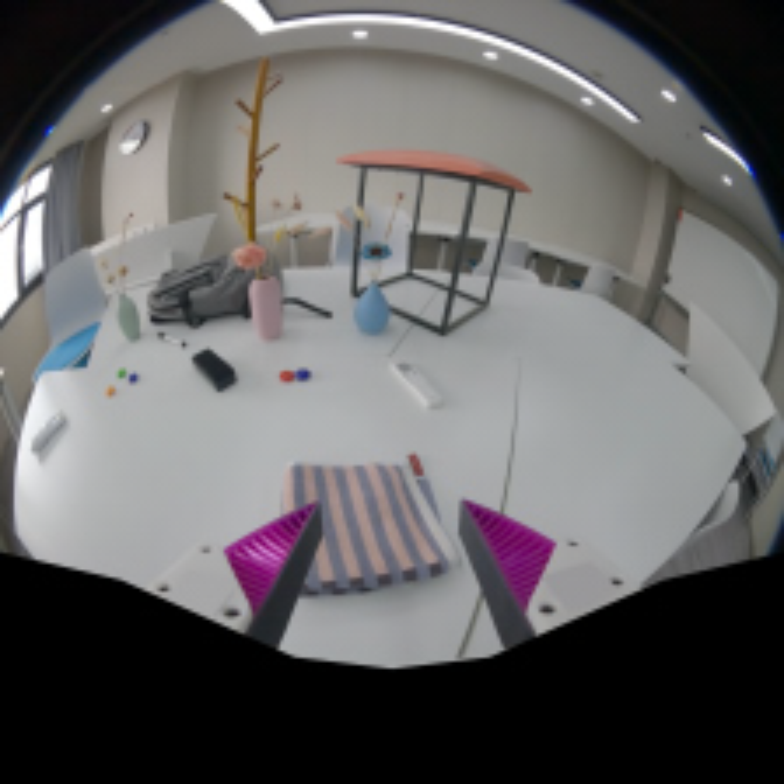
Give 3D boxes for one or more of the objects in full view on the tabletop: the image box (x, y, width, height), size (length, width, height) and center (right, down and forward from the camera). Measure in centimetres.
1. striped cloth: [284, 466, 174, 129]; [19.7, 17.8, 3.1]; [-3.4, 16.9, 36.4] cm

